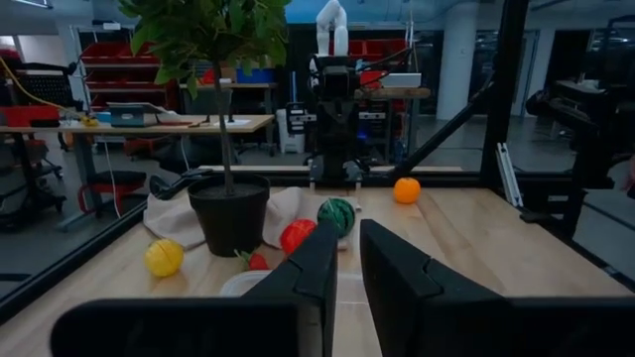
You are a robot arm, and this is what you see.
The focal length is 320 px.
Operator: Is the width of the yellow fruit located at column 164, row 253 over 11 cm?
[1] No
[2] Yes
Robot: 1
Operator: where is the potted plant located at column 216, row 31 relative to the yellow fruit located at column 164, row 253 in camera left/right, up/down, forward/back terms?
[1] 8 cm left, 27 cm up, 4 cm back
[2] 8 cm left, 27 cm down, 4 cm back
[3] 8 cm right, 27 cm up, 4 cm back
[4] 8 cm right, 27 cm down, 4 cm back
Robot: 3
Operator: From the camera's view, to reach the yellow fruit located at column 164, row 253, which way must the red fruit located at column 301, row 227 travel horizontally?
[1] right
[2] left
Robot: 2
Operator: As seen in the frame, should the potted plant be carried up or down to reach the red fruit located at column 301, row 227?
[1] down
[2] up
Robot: 1
